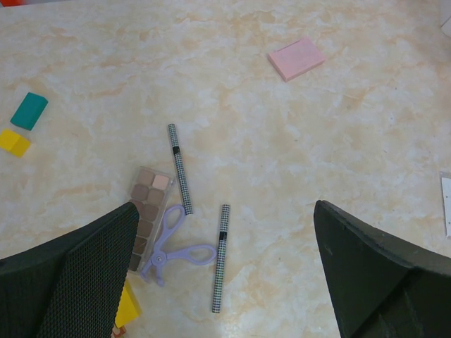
Question: If this image loads line by line from the bottom up, which of the lilac curler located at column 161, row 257 or the teal block located at column 30, row 109 appears on screen first?
Answer: the lilac curler

Question: Would moving the yellow block located at column 10, row 141 a bit to the left, as the camera sees it, bring it sideways closer to the palette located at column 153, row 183?
Answer: no

Question: For someone opposite the camera, to bring the palette closer to the teal block located at column 30, row 109, should I say move it to your left or right?
Answer: right

Question: If the lilac curler were pushed straight toward the yellow block located at column 10, row 141, which way would it move from the camera's view, left or right?
Answer: left

Question: If a cursor moved straight across the picture from left to right, would it pass the lilac curler before the teal block located at column 30, row 109?
Answer: no

